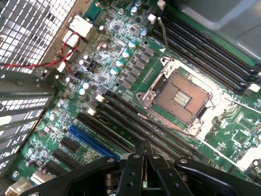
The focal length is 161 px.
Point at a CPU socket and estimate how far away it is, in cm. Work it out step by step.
Pixel: (181, 97)
Edges: (155, 79), (212, 119)
Apparent size = √((212 − 155)² + (119 − 79)²) = 70 px
Real size ≈ 8.6 cm
Depth = focal length × real size ÷ apparent size = 161 × 8.6 ÷ 70 = 19.8 cm
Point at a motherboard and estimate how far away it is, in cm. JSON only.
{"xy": [122, 61], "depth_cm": 20.9}
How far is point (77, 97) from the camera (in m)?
0.22
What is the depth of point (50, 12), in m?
0.15
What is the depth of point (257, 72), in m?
0.19
